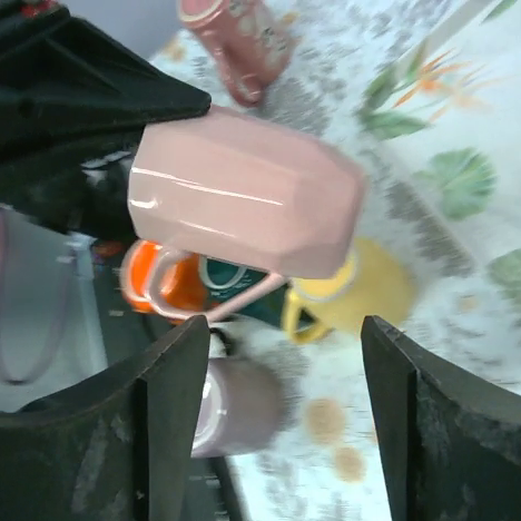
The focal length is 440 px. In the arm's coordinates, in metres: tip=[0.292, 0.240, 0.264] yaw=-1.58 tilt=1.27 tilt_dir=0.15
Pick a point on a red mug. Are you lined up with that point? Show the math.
Red mug: pixel (249, 45)
Where the gripper would land if lowered straight down: (425, 390)
Offset right in the picture ≈ -0.135 m
Offset up in the picture ≈ 0.376 m
Picture right, in the arm's axes = (cos(yaw), sin(yaw)) = (cos(-1.58), sin(-1.58)) = (-0.009, -1.000)
Picture up, in the arm's axes = (-sin(yaw), cos(yaw)) = (1.000, -0.009)
Move = offset right × picture right + offset up × picture up = -0.135 × (-0.009, -1.000) + 0.376 × (1.000, -0.009) = (0.377, 0.132) m
Goal = tip + move = (0.292, 0.240) + (0.377, 0.132) = (0.669, 0.372) m
Length of the move = √(0.377² + 0.132²) = 0.399 m
Lined up (within 0.02 m)? 0.399 ≥ 0.02, so no
